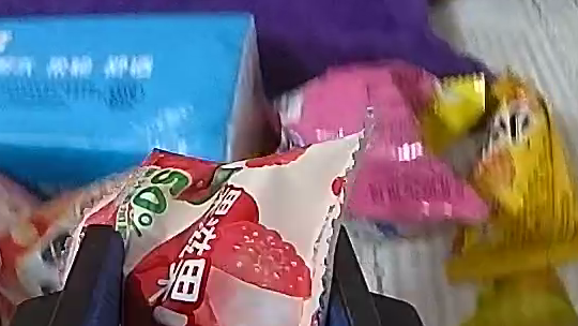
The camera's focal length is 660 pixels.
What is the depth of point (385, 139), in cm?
23.2
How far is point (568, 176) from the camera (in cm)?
23.4
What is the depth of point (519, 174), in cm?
23.4
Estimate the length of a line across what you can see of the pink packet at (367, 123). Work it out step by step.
Physical size: about 6.6 cm
Edge pixels: (344, 66), (408, 224)
Size in the image = sqrt((408 - 344)^2 + (224 - 66)^2) = 170 px
